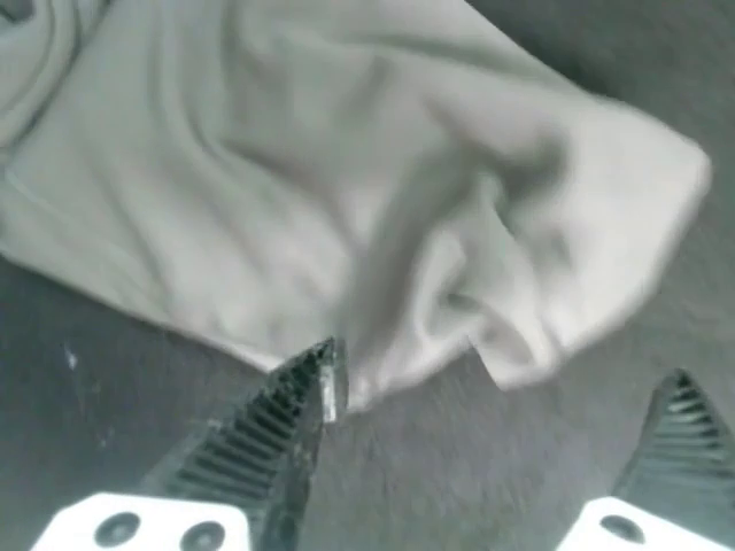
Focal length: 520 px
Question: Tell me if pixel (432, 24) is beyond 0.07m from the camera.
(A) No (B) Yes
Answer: (B)

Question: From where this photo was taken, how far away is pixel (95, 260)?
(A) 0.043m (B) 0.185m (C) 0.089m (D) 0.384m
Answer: (B)

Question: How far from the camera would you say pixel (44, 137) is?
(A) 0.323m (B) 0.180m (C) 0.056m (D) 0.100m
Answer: (B)

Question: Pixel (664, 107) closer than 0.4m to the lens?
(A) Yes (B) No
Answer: (A)

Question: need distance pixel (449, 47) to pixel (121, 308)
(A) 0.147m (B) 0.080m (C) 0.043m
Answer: (A)

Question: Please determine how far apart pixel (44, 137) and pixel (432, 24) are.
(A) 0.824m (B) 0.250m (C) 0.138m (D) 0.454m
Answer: (C)

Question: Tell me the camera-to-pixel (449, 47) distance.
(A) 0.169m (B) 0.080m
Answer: (A)

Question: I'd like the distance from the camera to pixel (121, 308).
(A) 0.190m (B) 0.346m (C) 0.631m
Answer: (A)

